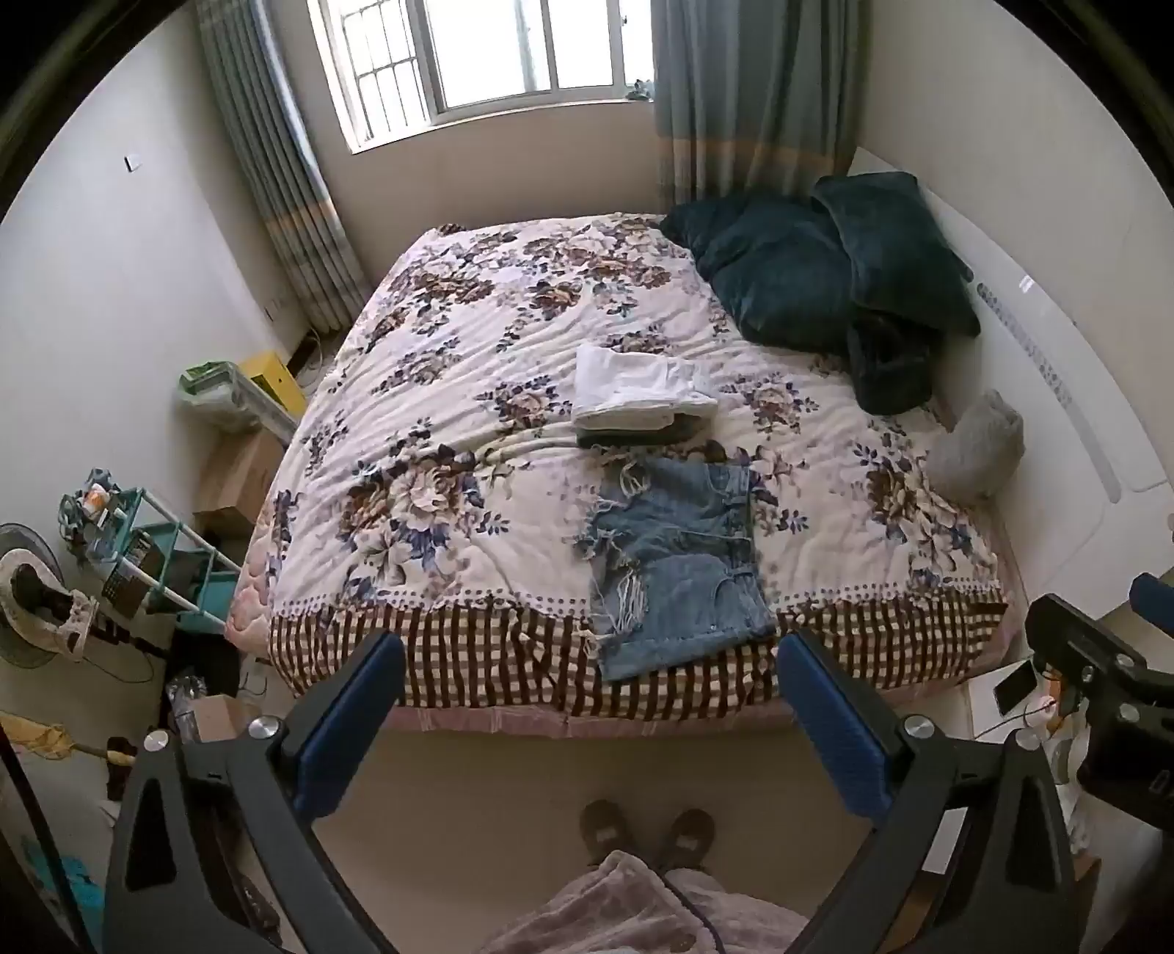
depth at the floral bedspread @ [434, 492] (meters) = 0.943
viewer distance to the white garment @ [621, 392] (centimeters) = 93.5
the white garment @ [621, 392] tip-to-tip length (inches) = 12.0
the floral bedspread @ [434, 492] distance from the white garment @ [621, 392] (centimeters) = 45.8
